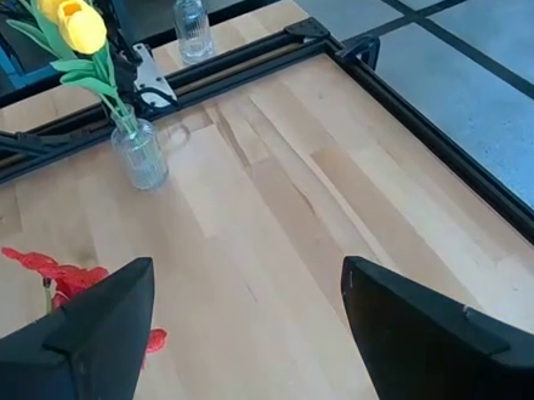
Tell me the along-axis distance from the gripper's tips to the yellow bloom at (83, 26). Approximately 0.235 m.
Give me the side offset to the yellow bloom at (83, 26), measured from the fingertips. Maybe 0.108 m left.
